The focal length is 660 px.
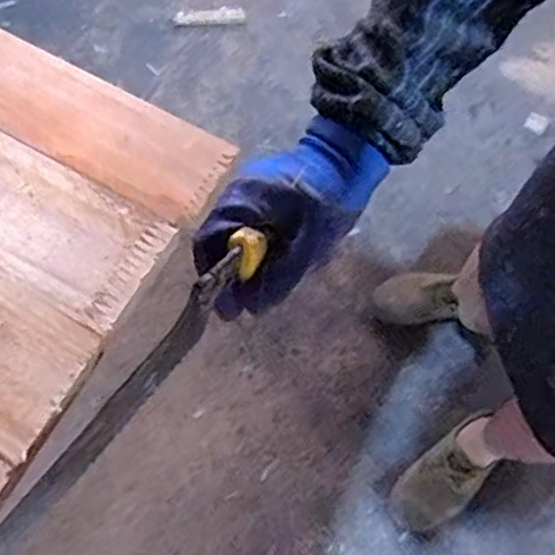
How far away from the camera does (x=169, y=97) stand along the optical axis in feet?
4.270

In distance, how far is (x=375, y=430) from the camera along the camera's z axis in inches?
43.18

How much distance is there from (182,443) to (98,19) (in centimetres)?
86.9

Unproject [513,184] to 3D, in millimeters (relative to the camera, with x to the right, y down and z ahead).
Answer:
(441, -176, 1225)

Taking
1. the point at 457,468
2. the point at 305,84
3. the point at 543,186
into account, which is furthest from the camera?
the point at 305,84

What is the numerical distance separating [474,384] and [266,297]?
2.660 feet

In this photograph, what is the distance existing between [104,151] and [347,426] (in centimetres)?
86.5

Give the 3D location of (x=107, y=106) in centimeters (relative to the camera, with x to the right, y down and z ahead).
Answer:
(-8.4, -8.5, 31.5)

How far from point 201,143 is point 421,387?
881 mm

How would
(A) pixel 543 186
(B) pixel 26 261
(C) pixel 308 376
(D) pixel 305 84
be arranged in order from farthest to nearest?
(D) pixel 305 84
(C) pixel 308 376
(A) pixel 543 186
(B) pixel 26 261

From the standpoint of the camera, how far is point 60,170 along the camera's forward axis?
302 millimetres

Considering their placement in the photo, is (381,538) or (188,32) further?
(188,32)

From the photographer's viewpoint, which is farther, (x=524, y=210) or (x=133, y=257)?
(x=524, y=210)

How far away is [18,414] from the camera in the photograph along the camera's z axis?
0.875ft

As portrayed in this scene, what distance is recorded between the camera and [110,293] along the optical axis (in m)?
0.285

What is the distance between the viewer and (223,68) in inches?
52.01

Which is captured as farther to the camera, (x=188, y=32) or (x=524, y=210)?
(x=188, y=32)

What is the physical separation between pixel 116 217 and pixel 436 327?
0.909 meters

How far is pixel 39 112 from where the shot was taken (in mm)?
314

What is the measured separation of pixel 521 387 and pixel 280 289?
1.738 ft

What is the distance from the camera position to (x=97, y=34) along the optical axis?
1314mm

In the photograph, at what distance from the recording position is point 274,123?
1.285 m

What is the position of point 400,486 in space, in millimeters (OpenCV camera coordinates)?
(182, 306, 1033)
